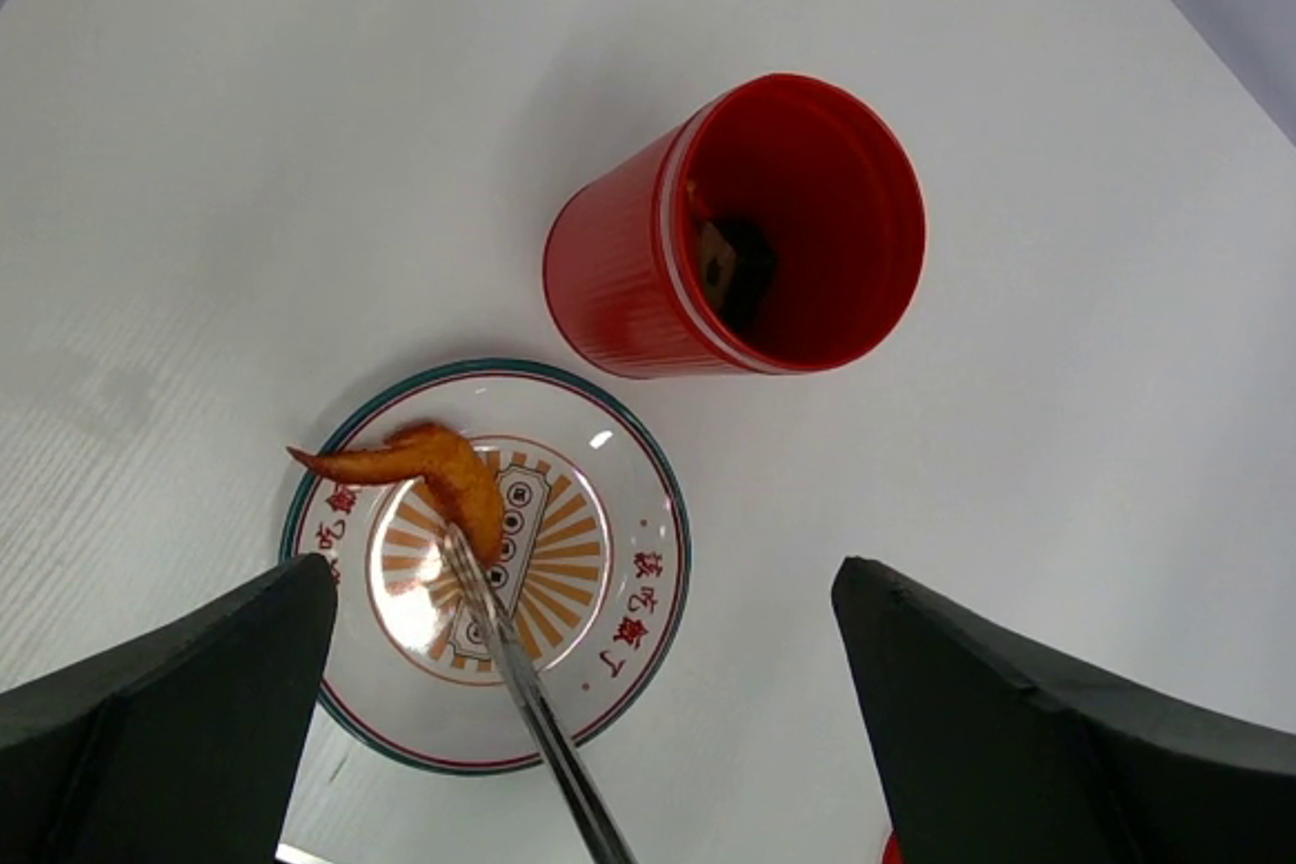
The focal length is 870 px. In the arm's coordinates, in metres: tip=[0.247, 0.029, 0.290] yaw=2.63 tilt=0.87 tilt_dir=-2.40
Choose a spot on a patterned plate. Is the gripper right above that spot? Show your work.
Patterned plate: pixel (590, 578)
Spot straight below the gripper: (391, 479)
Offset right in the image ≈ 0.102 m
Offset up in the image ≈ -0.054 m
Image right, in the arm's axes = (cos(yaw), sin(yaw)) = (cos(2.63), sin(2.63)) = (-0.872, 0.490)
Image up, in the arm's axes = (-sin(yaw), cos(yaw)) = (-0.490, -0.872)
Move = offset right × image right + offset up × image up = 0.102 × (-0.872, 0.490) + (-0.054) × (-0.490, -0.872) = (-0.062, 0.097) m
Target = tip + move = (0.247, 0.029) + (-0.062, 0.097) = (0.185, 0.126) m
Distance to move = √((-0.062)² + 0.097²) = 0.115 m
Lined up (within 0.02 m)? 0.115 ≥ 0.02, so no
